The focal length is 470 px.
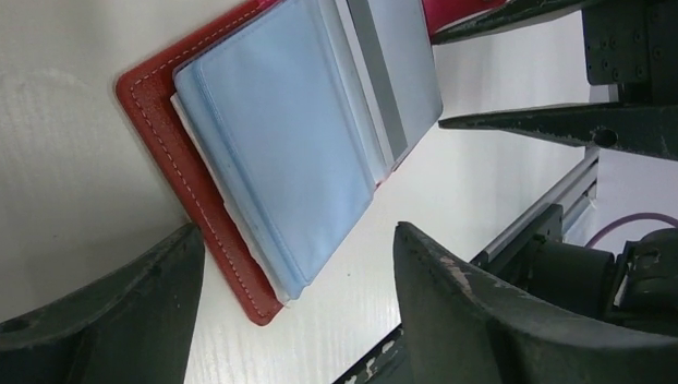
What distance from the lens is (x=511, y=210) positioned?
39.9cm

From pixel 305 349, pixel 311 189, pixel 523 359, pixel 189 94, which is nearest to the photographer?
pixel 523 359

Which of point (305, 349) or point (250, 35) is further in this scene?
point (305, 349)

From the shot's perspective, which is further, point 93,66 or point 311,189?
point 311,189

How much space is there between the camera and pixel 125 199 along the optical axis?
129 mm

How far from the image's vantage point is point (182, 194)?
14.3cm

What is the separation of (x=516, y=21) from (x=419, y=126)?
0.064 meters

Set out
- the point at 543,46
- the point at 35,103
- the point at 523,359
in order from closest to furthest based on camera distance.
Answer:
the point at 523,359 < the point at 35,103 < the point at 543,46

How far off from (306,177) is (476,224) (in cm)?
20.0

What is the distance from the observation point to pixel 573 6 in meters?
0.202

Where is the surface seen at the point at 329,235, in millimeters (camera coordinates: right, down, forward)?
(-4, 17, 191)

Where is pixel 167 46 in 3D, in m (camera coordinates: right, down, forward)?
(-0.050, -0.042, 0.132)

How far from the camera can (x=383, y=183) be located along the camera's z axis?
0.776 ft

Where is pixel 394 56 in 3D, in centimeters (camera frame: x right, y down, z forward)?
(2.4, -6.1, 21.3)

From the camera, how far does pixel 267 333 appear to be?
185 mm

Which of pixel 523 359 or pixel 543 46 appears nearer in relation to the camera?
pixel 523 359

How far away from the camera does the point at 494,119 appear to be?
0.232 meters

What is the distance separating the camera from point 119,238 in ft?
0.425

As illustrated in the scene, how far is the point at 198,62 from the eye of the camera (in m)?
0.135

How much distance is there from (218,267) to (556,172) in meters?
0.423

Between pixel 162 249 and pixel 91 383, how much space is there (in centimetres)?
5.1

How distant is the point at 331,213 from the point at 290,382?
74 mm

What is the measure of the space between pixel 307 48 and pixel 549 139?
12.4 cm
